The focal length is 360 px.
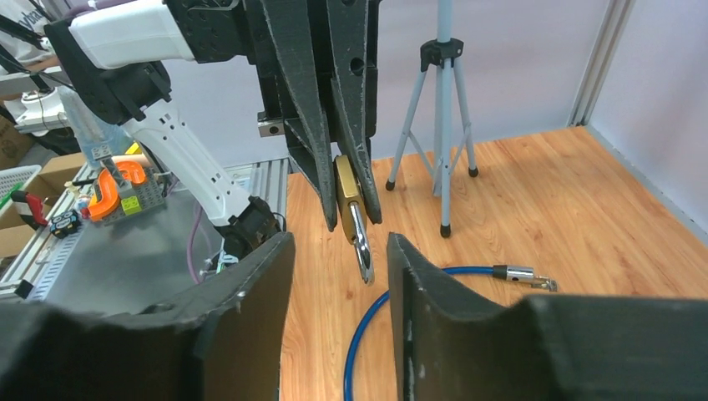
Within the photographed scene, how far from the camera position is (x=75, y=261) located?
73.8 centimetres

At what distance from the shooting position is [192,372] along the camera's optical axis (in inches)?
2.42

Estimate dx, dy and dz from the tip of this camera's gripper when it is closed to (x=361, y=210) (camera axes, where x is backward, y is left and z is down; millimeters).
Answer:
(-22, -11, -12)

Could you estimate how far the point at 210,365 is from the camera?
6.8cm

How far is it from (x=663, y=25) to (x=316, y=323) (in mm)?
798

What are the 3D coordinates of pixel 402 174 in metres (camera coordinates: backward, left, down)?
(-0.803, -0.117, -0.054)

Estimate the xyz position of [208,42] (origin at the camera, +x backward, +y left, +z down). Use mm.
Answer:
(-299, 119, -131)

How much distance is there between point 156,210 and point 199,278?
10.11 inches

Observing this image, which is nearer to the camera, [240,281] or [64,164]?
[240,281]

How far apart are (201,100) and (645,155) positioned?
0.923m

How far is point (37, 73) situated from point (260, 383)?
2.847 ft

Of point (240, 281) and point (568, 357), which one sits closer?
point (568, 357)

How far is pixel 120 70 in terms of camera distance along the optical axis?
1.406 feet

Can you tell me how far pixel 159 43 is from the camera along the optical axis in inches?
13.33

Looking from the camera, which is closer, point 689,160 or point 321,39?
point 321,39

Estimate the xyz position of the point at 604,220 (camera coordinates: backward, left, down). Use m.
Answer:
(-0.645, -0.463, 0.039)

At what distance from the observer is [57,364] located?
3.8 cm

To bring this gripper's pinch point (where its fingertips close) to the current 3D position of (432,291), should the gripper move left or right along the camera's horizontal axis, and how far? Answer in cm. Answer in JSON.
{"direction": "right", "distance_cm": 2.5}

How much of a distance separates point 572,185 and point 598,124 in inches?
9.09

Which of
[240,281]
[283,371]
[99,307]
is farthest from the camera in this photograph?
[99,307]

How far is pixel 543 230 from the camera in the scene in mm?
645

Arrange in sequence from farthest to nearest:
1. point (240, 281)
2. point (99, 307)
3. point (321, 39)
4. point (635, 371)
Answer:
point (99, 307) → point (321, 39) → point (240, 281) → point (635, 371)

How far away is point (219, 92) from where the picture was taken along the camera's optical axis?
760mm

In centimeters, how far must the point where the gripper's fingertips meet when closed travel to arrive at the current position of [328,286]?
49.4

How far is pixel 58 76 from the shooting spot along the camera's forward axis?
27.15 inches

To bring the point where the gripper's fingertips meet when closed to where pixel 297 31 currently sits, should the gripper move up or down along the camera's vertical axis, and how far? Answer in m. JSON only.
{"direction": "up", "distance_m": 0.100}

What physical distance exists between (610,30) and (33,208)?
1302 millimetres
